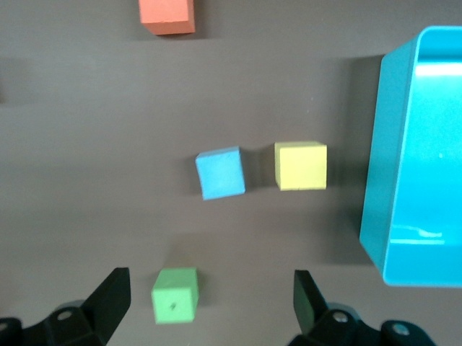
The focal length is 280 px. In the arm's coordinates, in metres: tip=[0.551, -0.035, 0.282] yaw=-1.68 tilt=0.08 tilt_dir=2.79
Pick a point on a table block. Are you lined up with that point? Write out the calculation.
Table block: at (220, 171)
Going straight down, the gripper lands at: (226, 183)
Gap right in the image ≈ -0.009 m
Gap up in the image ≈ 0.018 m
Image right, in the arm's axes = (cos(yaw), sin(yaw)) = (cos(-1.68), sin(-1.68)) = (-0.109, -0.994)
Image up, in the arm's axes = (-sin(yaw), cos(yaw)) = (0.994, -0.109)
Move = gap right × image right + gap up × image up = -0.009 × (-0.109, -0.994) + 0.018 × (0.994, -0.109) = (0.019, 0.007) m
Goal = tip + move = (0.551, -0.035) + (0.019, 0.007) = (0.570, -0.028) m
Length of the move = √(0.019² + 0.007²) = 0.02025 m
Lined up (within 0.02 m)? 0.02025 ≥ 0.02, so no
